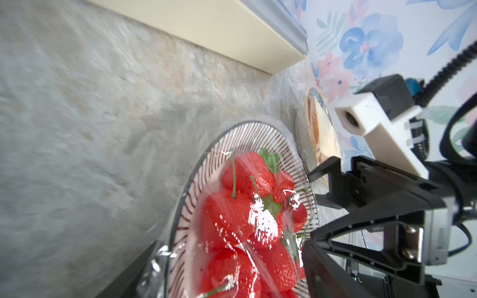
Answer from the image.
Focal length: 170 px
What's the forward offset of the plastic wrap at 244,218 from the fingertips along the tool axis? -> Looks like 1.9 cm.
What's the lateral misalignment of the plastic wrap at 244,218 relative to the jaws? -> Best guess: 0.6 cm right.
